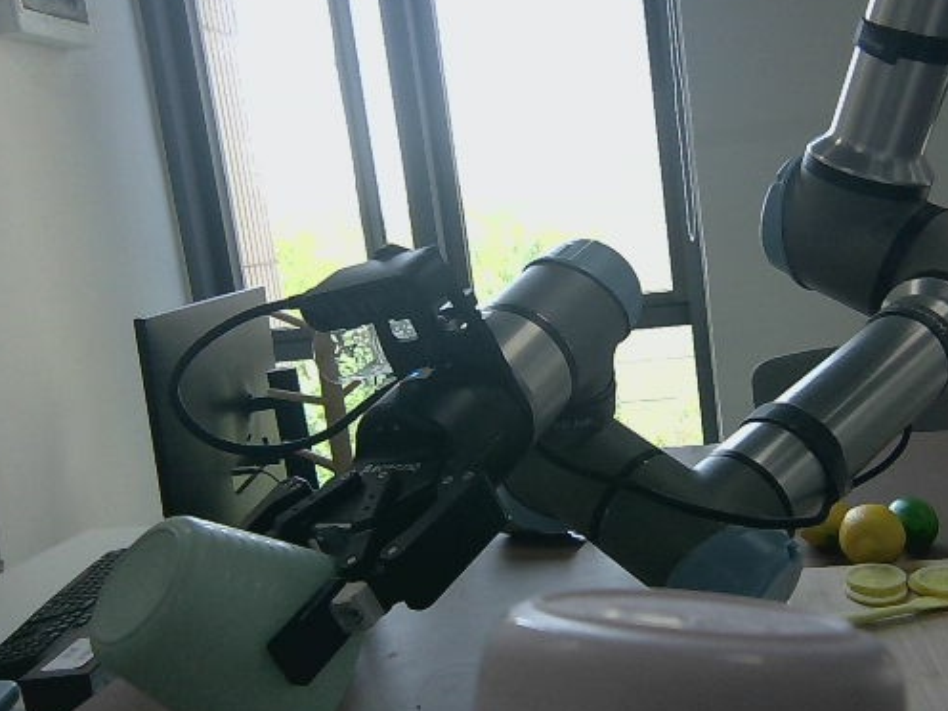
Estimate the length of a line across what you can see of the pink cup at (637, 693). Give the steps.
Real size ≈ 4.5 cm
Endpoints: (476, 693), (904, 693)
Size in pixels = 904 - 476 = 428 px
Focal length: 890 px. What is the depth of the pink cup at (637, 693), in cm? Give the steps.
Distance = focal length · real size / size in pixels = 890 · 4.5 / 428 = 9.4 cm
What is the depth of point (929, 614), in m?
0.809
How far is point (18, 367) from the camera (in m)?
2.346
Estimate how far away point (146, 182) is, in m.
2.964
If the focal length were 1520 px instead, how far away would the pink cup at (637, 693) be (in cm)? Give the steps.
Distance = focal length · real size / size in pixels = 1520 · 4.5 / 428 = 16.0 cm
